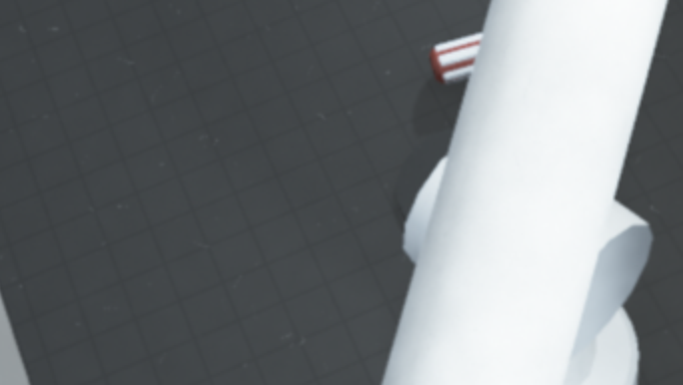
Prompt: What is the Euclidean distance between point (456, 50) and point (390, 238) in centimetres? Roughly is fine.
Response: About 14 cm apart.

Prompt: Depth of point (482, 370) from the viewer in centimetres? Roughly is fine.
Response: Point (482, 370) sits about 67 cm away.

Prompt: So how far away from us is point (390, 238) in this picture in centimetres? Roughly is fine.
Response: It's 114 cm away.

Prompt: I'd like the distance from the camera to point (618, 292). Measure in centimetres. Roughly is fine.
Response: Point (618, 292) sits about 94 cm away.

Prompt: What's the distance from my viewpoint to point (456, 50) in centimetres? Roughly is fine.
Response: The depth is 118 cm.

Prompt: Point (450, 128) vs point (588, 126), which is nearer the lens?
Response: It looks like point (588, 126) is nearer.

Prompt: How far does point (182, 168) lie from the point of view of this shot in centimetres? Roughly is fine.
Response: Estimated at 119 cm.

